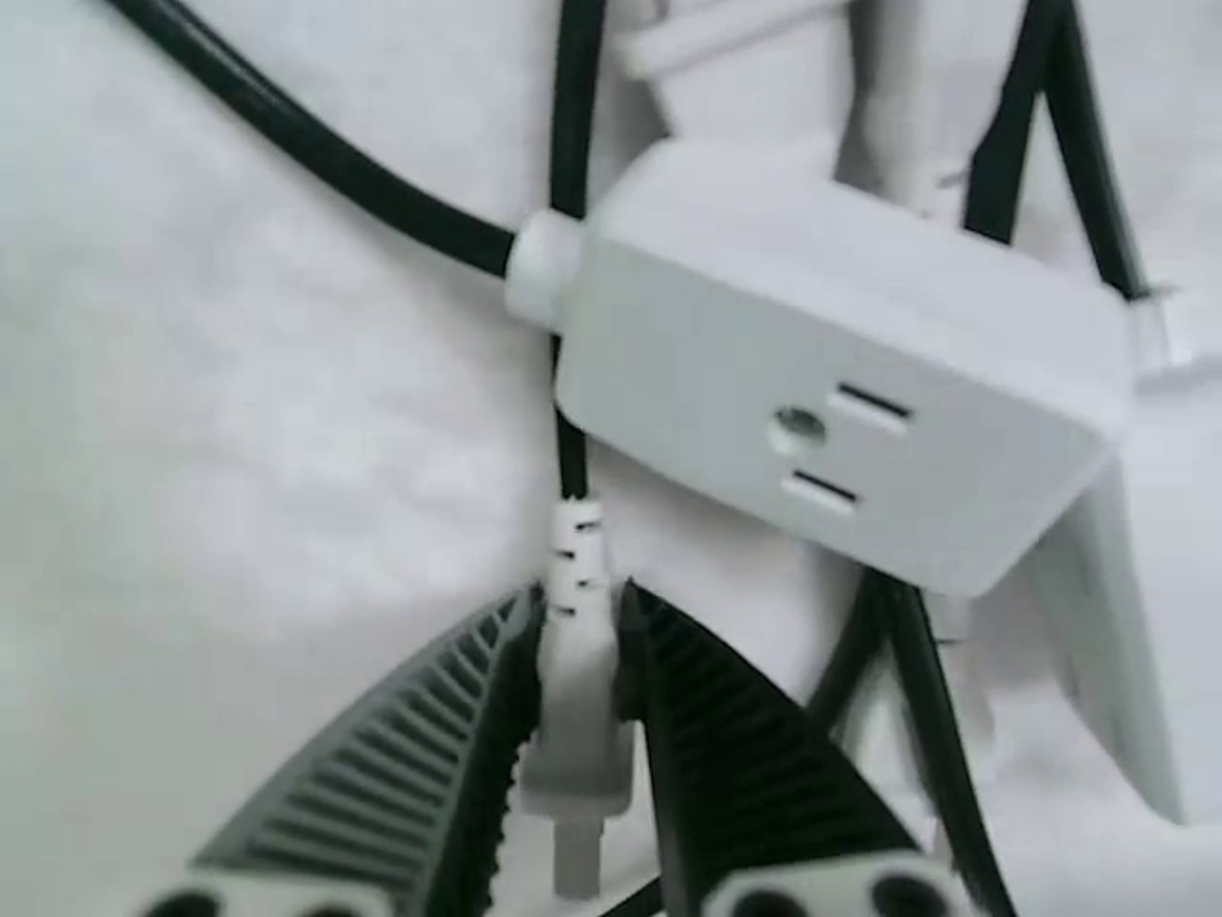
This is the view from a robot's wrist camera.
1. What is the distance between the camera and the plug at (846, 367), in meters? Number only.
0.072
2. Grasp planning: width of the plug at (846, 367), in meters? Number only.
0.032
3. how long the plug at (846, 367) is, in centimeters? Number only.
5.8
